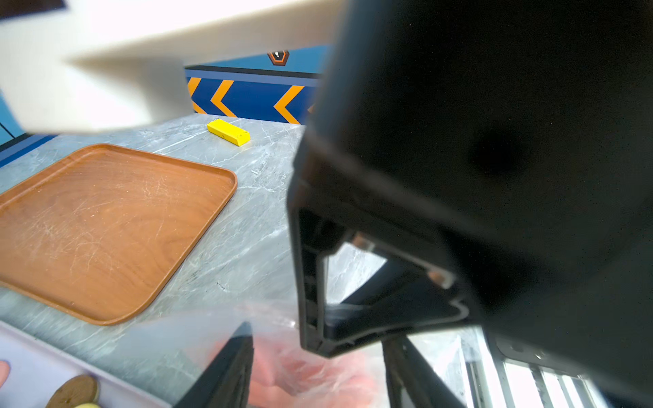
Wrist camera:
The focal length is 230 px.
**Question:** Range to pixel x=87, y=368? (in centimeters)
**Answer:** 19.1 cm.

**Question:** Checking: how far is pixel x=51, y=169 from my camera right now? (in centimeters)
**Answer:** 35.9 cm.

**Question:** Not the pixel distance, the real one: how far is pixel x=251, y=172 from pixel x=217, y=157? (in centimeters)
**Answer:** 7.8 cm.

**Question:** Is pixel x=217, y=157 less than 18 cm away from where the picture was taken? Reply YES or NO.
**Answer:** NO.

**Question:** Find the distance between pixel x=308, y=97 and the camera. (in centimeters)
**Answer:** 50.2 cm.

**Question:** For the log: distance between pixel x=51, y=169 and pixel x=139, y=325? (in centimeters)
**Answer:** 32.7 cm.

